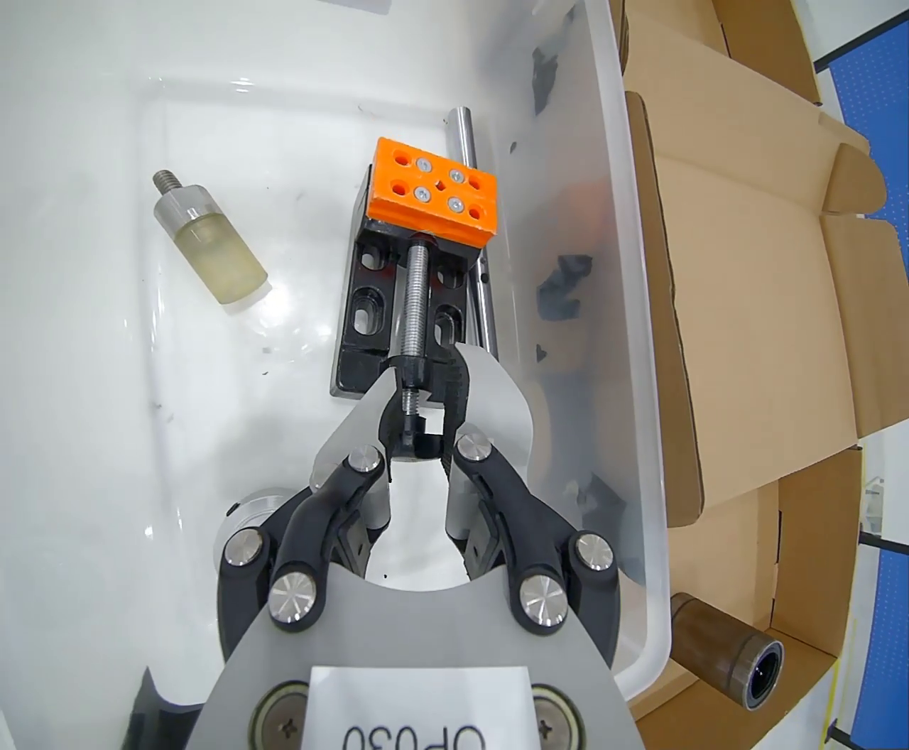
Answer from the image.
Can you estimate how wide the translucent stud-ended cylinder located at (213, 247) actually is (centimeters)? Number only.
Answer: 2.4
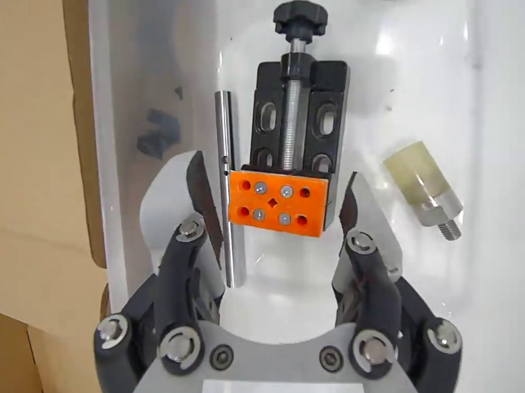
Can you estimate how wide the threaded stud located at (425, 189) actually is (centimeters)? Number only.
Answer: 2.4
